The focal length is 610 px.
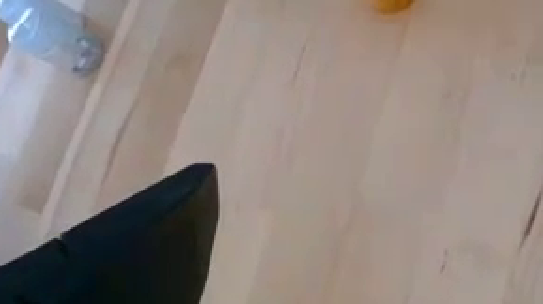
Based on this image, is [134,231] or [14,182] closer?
[134,231]

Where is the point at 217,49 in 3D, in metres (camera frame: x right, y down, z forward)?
(-0.038, -0.073, 0.435)

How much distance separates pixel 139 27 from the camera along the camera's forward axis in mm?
477

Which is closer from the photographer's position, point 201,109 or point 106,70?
point 201,109

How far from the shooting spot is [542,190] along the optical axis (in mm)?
305

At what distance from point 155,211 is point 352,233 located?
0.273 meters

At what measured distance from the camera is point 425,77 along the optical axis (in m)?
0.351

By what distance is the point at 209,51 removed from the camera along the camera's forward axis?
437 millimetres

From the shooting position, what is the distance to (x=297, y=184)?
37.8 centimetres

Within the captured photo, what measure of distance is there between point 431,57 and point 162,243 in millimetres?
294

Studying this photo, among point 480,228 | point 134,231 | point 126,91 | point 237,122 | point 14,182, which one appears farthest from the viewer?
point 14,182

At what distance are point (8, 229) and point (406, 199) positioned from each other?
1.029ft

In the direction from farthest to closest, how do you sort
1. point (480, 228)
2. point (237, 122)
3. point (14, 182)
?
point (14, 182)
point (237, 122)
point (480, 228)

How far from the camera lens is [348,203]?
358 millimetres

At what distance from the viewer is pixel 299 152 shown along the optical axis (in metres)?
0.382

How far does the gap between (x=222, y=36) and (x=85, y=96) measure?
126 millimetres

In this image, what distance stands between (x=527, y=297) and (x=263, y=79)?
8.29 inches

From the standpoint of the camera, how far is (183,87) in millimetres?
441

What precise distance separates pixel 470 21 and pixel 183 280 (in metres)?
0.297

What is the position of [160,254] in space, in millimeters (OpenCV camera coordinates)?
(-15, 14, 88)

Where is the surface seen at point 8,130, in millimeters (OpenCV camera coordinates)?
(-211, -19, 520)

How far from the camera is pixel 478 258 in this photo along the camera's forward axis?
0.314 meters

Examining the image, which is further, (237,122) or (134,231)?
(237,122)
